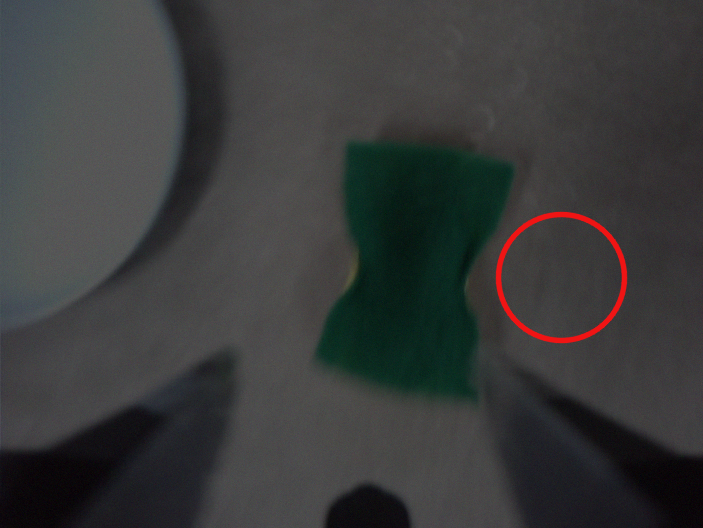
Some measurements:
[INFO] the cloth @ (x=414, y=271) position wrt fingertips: right: 0.021 m, then up: 0.001 m, then forward: 0.059 m
